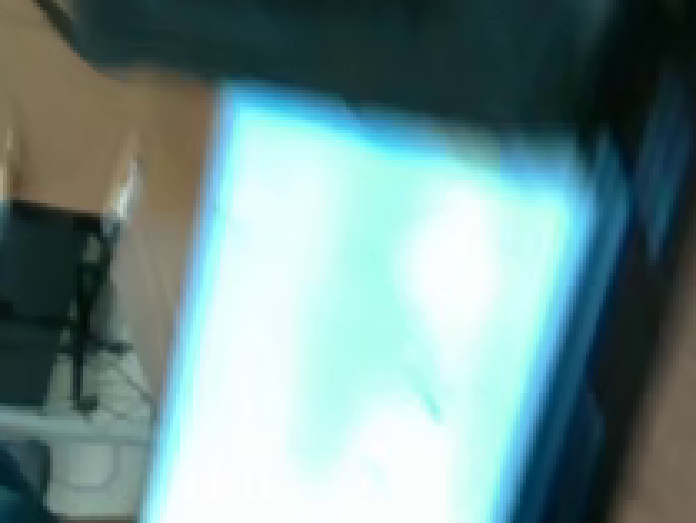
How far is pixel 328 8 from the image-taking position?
3.88 inches

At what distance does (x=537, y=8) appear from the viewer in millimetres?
84

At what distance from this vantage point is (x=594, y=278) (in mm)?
84

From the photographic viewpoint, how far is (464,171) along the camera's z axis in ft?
0.31

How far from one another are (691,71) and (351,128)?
0.04 metres

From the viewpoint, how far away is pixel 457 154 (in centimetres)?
9.4

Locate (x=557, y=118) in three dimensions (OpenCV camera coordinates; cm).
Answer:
(1.4, -1.0, 8.3)

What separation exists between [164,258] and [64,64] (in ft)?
0.68

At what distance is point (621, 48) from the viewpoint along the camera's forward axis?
0.08 m

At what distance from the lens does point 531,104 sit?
85 mm

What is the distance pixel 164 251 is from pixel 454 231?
0.71m

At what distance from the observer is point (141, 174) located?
880mm

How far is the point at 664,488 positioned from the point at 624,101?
0.29m

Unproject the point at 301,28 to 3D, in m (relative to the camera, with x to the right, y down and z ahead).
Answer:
(-0.005, -0.021, 0.101)

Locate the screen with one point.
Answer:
(407, 448)
